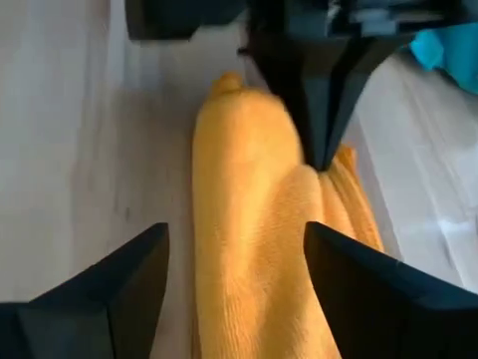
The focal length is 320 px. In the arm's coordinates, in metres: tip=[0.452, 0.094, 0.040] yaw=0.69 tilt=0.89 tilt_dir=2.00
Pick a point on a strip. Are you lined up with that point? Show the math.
Strip: pixel (233, 234)
Where the gripper would land if it went straight down: (217, 253)
Gap right in the picture ≈ 0.006 m
Gap up in the picture ≈ 0.007 m
Picture right, in the arm's axes = (cos(yaw), sin(yaw)) = (cos(0.69), sin(0.69)) = (0.771, 0.637)
Picture up, in the arm's axes = (-sin(yaw), cos(yaw)) = (-0.637, 0.771)
Move = gap right * picture right + gap up * picture up = 0.006 * (0.771, 0.637) + 0.007 * (-0.637, 0.771) = (0.000, 0.009) m
New position = tip + move = (0.452, 0.094) + (0.000, 0.009) = (0.452, 0.103) m
Distance to move = sqrt(0.000^2 + 0.009^2) = 0.009 m
Lined up (within 0.02 m)? 0.009 < 0.02, so yes
